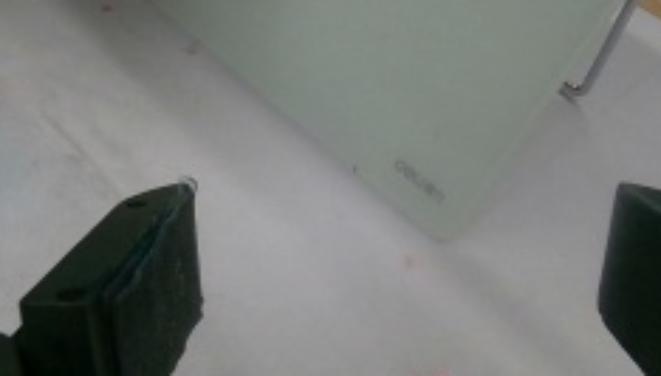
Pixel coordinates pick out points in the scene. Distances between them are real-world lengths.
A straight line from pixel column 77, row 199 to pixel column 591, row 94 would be 10.0 inches long.
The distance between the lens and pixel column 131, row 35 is 10.4 inches.
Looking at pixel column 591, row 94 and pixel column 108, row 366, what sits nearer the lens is pixel column 108, row 366.
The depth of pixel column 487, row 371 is 7.3 inches.
